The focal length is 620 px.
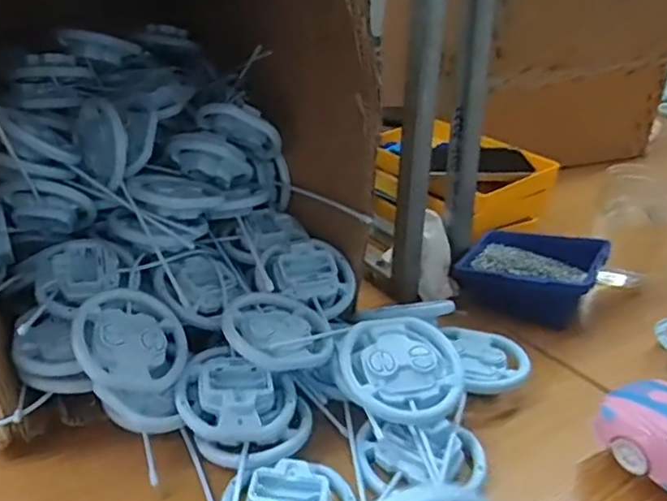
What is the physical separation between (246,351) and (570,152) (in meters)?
0.791

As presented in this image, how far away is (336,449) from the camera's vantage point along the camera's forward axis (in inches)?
21.47

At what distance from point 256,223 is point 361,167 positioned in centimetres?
14.3

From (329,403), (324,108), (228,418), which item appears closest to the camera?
(228,418)

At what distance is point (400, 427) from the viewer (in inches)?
21.27

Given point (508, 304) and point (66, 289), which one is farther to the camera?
point (508, 304)

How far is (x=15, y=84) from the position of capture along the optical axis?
25.51 inches

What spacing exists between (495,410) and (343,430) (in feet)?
0.519

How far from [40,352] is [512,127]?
2.822ft

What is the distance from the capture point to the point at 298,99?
71.5 cm

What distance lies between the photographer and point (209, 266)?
636 mm

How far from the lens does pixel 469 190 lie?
716 millimetres

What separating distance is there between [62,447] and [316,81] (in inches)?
17.32

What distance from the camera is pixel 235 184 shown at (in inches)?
28.44

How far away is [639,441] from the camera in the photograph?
1.645 feet

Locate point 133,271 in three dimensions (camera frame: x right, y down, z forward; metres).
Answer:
(-0.201, 0.021, 0.601)

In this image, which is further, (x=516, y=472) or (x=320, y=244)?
(x=320, y=244)

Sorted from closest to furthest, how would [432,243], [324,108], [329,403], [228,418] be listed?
[228,418] < [329,403] < [324,108] < [432,243]

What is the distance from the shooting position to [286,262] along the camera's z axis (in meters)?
0.644

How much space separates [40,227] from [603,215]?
64.7 cm

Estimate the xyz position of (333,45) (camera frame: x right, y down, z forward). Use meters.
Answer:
(-0.001, -0.197, 0.591)

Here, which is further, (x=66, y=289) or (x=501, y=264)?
(x=501, y=264)

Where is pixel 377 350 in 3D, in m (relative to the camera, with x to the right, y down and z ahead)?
(0.036, 0.086, 0.553)
